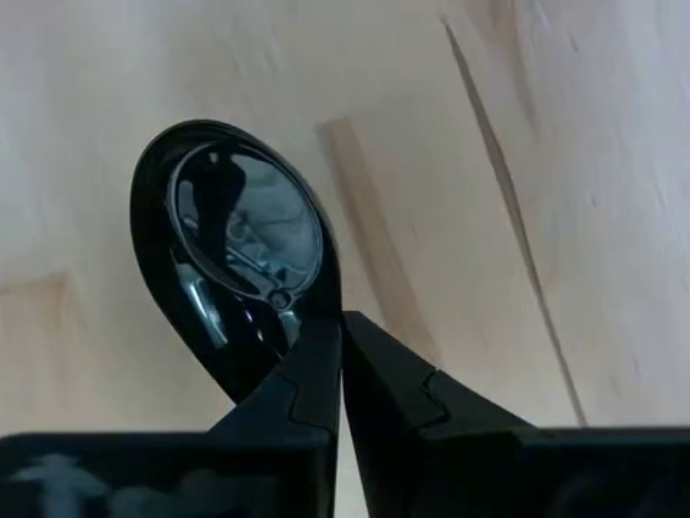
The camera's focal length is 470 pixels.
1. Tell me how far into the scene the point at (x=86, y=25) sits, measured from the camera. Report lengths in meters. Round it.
0.13 m
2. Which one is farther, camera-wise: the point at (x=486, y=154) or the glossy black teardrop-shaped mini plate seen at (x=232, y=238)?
The point at (x=486, y=154)
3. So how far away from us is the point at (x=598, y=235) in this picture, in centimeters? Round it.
14 cm
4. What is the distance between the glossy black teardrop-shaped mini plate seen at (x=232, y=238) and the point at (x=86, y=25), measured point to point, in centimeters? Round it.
9 cm
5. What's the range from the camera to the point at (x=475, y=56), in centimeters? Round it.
13 cm
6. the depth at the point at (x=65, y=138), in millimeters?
136 mm
